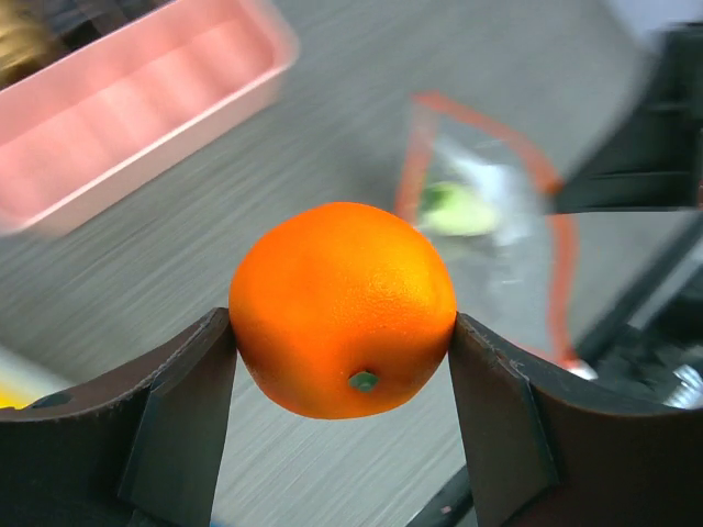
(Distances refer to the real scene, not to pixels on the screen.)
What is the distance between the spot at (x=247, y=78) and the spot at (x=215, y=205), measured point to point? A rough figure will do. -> 6in
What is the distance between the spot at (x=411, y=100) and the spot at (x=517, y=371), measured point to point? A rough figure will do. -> 20in
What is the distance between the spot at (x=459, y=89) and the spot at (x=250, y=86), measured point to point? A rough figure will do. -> 11in
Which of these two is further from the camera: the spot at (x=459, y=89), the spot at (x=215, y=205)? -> The spot at (x=459, y=89)
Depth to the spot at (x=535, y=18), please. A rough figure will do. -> 24in
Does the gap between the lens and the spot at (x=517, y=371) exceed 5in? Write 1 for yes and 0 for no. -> 0
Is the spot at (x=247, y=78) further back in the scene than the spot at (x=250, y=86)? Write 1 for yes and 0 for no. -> 1
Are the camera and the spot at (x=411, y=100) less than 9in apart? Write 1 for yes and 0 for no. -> 0
